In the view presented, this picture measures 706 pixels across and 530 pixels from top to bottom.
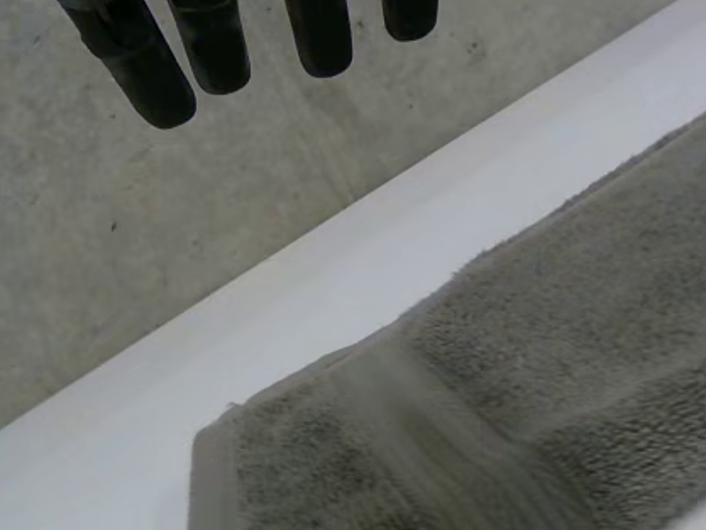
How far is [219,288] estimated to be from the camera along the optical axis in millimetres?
668

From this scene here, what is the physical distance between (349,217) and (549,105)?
0.750 ft

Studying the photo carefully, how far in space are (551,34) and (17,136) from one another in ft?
1.866

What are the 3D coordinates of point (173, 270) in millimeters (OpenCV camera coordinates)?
(-169, 6, 654)

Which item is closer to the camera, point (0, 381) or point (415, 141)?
point (0, 381)

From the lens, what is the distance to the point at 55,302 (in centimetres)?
62.1

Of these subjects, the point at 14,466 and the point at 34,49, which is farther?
the point at 34,49

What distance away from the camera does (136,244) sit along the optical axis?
0.640 m

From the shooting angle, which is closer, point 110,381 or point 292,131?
point 110,381

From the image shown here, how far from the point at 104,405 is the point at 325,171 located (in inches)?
12.38

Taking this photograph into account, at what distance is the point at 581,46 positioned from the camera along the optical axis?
79.1 cm

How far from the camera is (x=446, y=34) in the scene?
726mm

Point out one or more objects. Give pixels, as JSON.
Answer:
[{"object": "flat woven band", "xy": [463, 496]}]

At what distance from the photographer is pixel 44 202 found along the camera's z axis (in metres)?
0.609

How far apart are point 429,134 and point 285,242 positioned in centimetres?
19.9

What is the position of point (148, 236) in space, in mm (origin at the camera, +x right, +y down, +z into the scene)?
(-188, -26, 643)

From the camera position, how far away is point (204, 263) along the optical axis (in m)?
0.664

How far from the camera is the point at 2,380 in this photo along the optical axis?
614 mm
